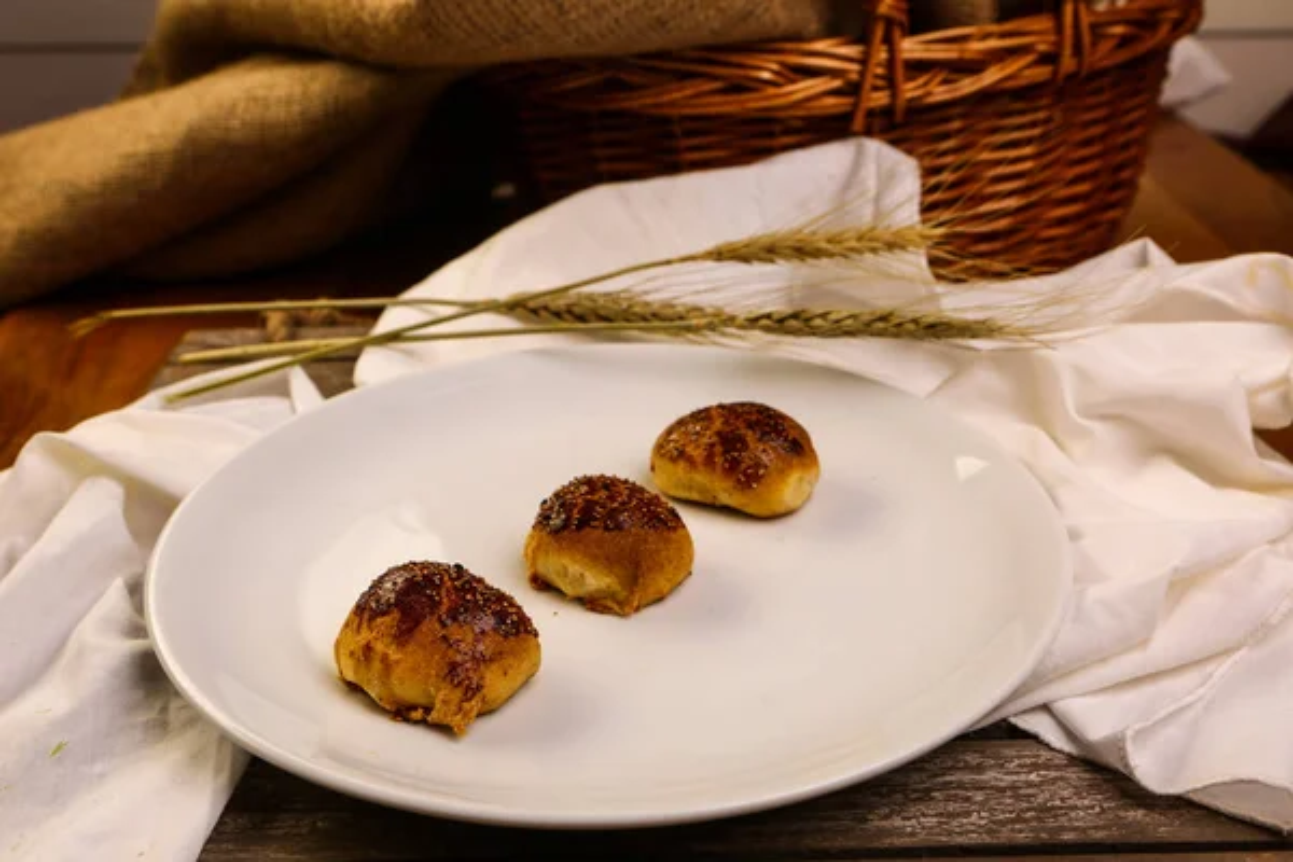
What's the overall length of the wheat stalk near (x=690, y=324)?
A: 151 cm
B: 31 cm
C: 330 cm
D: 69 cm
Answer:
B
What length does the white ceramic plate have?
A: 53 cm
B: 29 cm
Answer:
B
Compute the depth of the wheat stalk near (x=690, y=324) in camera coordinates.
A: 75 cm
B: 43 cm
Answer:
A
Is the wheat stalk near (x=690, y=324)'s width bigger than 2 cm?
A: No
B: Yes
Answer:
A
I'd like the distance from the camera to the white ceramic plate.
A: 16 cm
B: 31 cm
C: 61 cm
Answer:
C
